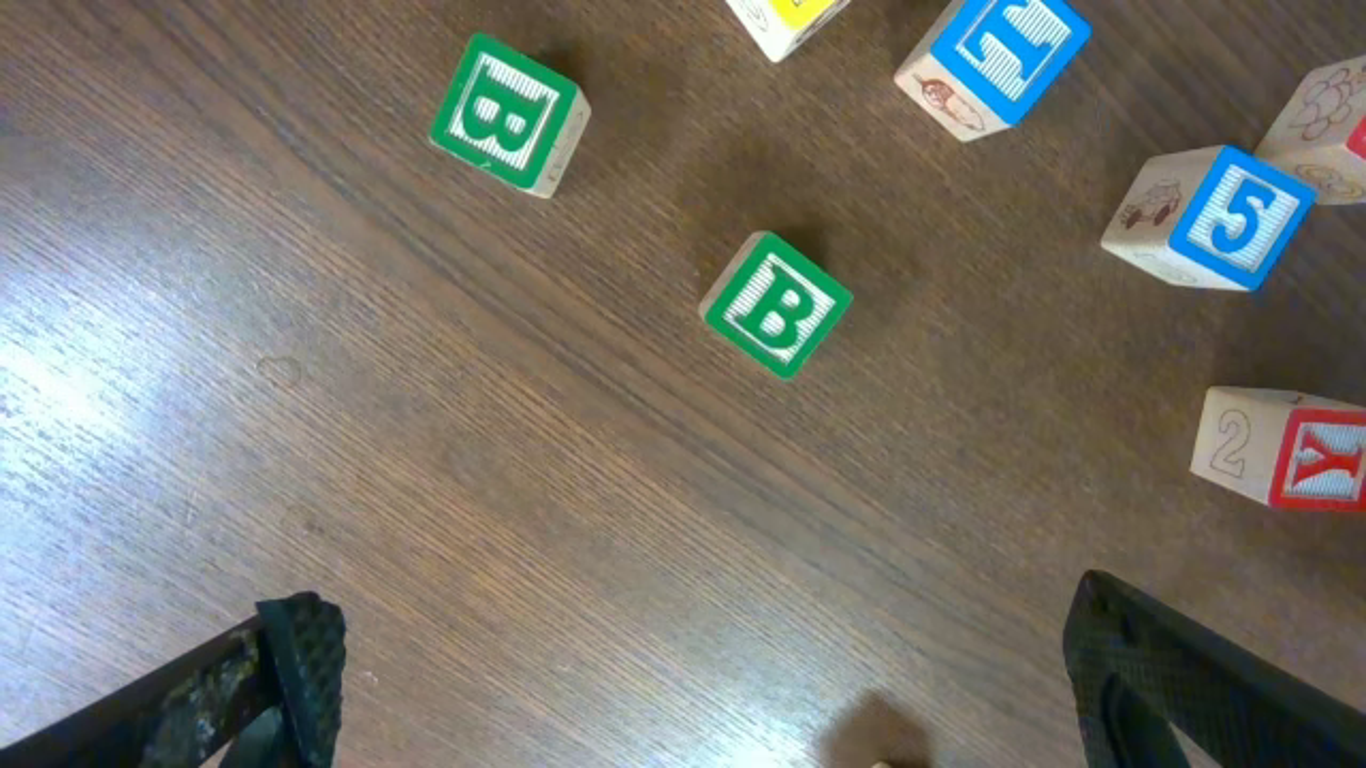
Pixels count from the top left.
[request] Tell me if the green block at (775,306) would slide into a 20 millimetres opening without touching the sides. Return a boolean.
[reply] False
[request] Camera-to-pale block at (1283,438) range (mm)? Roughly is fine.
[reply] About 198 millimetres
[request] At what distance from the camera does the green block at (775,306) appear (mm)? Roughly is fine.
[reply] About 188 millimetres
